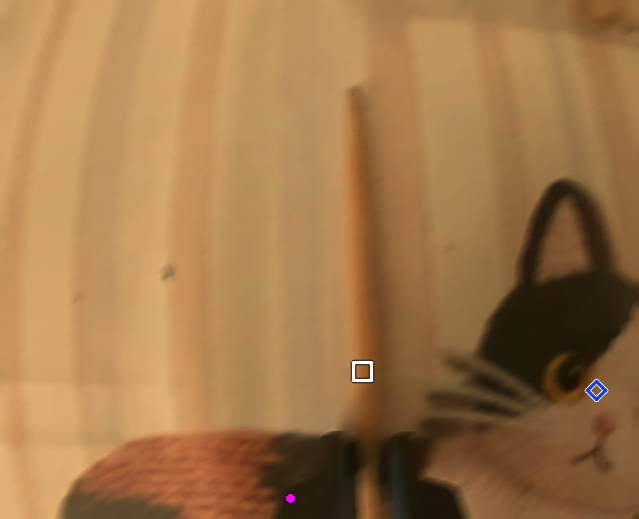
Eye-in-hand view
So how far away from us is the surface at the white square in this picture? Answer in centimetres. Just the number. 12.6
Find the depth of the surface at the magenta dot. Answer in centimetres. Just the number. 8.8
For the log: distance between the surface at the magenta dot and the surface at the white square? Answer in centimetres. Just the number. 4.7
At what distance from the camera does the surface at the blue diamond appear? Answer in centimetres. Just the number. 12.2
